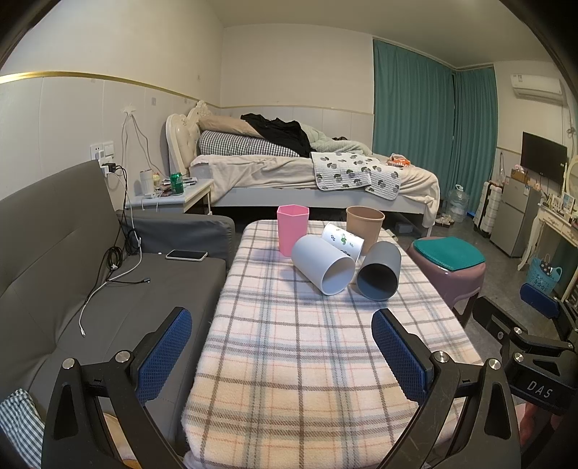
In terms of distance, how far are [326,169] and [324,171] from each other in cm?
2.1

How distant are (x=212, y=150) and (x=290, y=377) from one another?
1706 mm

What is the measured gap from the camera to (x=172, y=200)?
988 millimetres

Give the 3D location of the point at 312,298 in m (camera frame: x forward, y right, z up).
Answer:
(0.348, 0.052, -0.082)

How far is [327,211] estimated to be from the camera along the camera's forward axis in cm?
183.3

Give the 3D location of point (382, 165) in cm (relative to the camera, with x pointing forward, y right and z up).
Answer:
(149.1, 78.3, 62.9)

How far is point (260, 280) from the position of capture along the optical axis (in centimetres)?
38.8

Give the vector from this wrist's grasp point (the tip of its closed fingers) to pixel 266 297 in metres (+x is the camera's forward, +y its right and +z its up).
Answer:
(0.217, -0.023, -0.046)

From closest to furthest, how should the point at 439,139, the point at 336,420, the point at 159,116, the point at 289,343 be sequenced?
the point at 336,420, the point at 289,343, the point at 159,116, the point at 439,139

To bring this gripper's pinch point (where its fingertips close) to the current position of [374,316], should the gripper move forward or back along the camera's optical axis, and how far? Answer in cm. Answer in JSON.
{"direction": "back", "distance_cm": 2.4}

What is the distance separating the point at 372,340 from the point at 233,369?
185 millimetres

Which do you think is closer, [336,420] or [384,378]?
[336,420]

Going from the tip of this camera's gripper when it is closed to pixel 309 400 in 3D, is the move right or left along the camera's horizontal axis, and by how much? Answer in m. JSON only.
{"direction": "right", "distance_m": 0.031}

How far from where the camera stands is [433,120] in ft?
7.985

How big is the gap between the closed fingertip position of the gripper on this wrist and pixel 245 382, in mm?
148

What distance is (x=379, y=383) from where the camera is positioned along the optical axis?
0.206m

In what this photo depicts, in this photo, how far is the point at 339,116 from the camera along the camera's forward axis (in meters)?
2.565

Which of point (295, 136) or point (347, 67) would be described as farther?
point (347, 67)

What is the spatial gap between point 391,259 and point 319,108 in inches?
114.13

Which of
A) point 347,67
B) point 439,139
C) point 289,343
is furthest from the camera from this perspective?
point 439,139

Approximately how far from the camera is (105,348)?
404mm

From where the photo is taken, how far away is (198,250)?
2.812ft

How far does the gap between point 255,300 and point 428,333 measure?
279 millimetres

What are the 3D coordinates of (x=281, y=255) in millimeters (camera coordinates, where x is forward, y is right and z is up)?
(464, 3, -18)

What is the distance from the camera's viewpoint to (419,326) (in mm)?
277

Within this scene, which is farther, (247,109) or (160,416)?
(247,109)

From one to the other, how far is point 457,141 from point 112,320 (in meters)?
4.419
